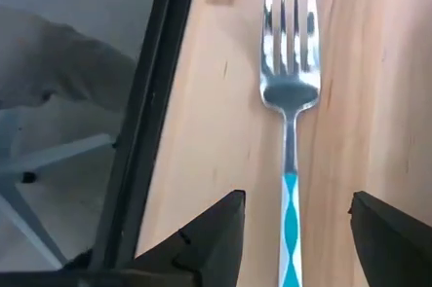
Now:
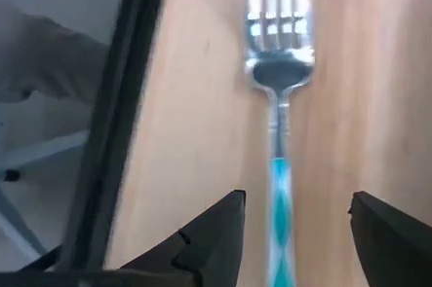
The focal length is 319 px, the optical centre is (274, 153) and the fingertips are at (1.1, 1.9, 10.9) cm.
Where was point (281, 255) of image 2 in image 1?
[289, 260]
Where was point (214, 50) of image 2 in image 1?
[230, 71]
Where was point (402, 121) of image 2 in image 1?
[402, 139]
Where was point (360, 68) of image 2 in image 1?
[363, 90]
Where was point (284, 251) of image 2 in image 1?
[292, 256]
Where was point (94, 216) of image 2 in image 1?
[122, 223]
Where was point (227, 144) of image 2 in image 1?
[243, 158]
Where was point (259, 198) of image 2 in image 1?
[274, 211]
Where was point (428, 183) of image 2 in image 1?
[426, 196]
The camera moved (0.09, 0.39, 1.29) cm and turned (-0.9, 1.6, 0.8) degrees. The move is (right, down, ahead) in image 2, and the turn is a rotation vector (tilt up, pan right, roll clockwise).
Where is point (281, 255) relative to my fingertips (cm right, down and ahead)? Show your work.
Same point in image 1: (289, 260)
Lens distortion: small
Corrected for the turn = (289, 260) rotated by (0.9, -1.6, -0.8) degrees = (281, 254)
Parallax in y = 254 - 255 = -1 px, too small to triangulate
Depth: about 11.0 cm
Right of the camera = (x - centre x) * depth / focal length = (281 - 274) * 11.0 / 319 = 0.2 cm
Down from the camera = (y - centre y) * depth / focal length = (255 - 153) * 11.0 / 319 = 3.5 cm
From the fingertips = (right, down, depth) - fingertips = (0.2, 3.5, 11.0) - (1.1, 1.9, 10.9) = (-0.9, 1.6, 0.1) cm
Would closing now pinch that exact spot? maybe
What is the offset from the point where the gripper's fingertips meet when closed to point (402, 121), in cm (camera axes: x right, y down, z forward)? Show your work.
Same point in image 1: (402, 139)
Lens distortion: small, but the parallax is too slight for a reliable depth
Depth: about 12.3 cm
Right of the camera = (x - centre x) * depth / focal length = (402 - 274) * 12.3 / 319 = 4.9 cm
Down from the camera = (y - centre y) * depth / focal length = (121 - 153) * 12.3 / 319 = -1.2 cm
From the fingertips = (right, down, depth) - fingertips = (4.9, -1.2, 12.3) - (1.1, 1.9, 10.9) = (3.8, -3.1, 1.4) cm
Would closing now pinch that exact spot? no
